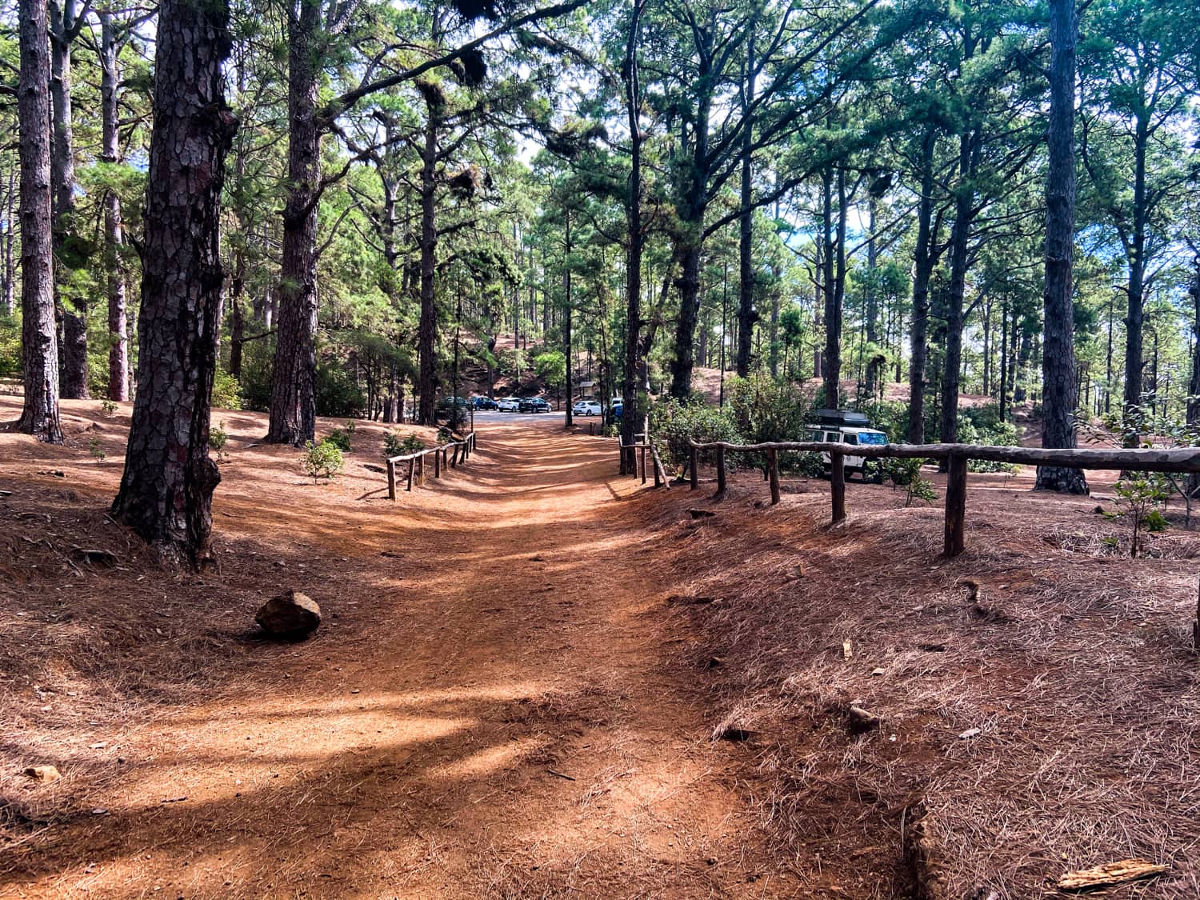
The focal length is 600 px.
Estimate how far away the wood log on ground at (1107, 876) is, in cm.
188.7
